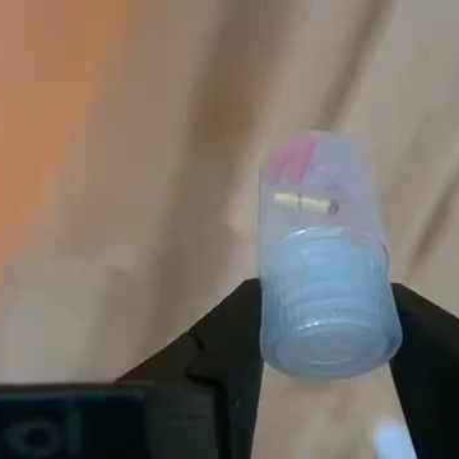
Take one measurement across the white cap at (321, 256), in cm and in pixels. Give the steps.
Physical span ≈ 3.2 cm
Opposite edges: (257, 258), (386, 254)
Apparent span = sqrt((386 - 257)^2 + (258 - 254)^2) = 129 px
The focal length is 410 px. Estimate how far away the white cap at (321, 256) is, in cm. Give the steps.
Distance from the camera = focal length * physical span / apparent span = 410 * 3.2 / 129 = 10.2 cm
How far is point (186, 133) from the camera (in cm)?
24.3
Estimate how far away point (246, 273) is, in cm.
28.3
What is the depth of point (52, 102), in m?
0.223
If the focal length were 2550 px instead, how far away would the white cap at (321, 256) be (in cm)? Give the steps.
Distance from the camera = focal length * physical span / apparent span = 2550 * 3.2 / 129 = 63.3 cm
